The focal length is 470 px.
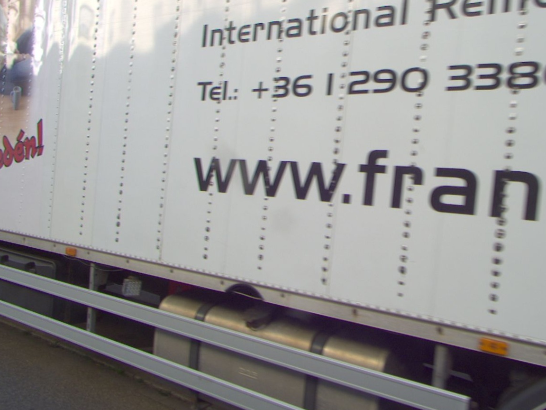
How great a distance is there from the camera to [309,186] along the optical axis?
2.26 metres

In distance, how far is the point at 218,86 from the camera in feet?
8.98

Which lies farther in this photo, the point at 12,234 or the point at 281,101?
the point at 12,234

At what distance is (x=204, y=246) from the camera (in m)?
2.73

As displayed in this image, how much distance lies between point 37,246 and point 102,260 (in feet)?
2.59

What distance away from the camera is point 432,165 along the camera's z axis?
6.52 feet

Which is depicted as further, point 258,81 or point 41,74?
point 41,74

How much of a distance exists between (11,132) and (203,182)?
6.99 ft

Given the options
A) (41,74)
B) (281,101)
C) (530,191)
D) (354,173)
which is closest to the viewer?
(530,191)

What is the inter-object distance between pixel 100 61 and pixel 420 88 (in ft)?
7.52

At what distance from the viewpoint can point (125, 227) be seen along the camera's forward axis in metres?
3.16

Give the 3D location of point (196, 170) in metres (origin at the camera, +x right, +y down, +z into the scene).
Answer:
(-0.43, -0.19, 2.83)

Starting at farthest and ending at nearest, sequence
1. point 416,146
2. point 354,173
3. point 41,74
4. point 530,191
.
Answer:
point 41,74 → point 354,173 → point 416,146 → point 530,191

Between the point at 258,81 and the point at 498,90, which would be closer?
the point at 498,90

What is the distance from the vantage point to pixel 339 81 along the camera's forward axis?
2.26m

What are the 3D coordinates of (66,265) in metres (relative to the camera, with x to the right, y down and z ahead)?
(-1.54, 0.44, 3.77)

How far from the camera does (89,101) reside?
3449mm

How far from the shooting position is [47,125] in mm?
3746

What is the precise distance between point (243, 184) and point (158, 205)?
68 centimetres

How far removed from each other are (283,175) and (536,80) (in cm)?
124

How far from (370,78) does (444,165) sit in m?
0.53

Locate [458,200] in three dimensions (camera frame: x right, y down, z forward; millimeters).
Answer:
(792, -18, 1912)

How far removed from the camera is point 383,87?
2.11 meters
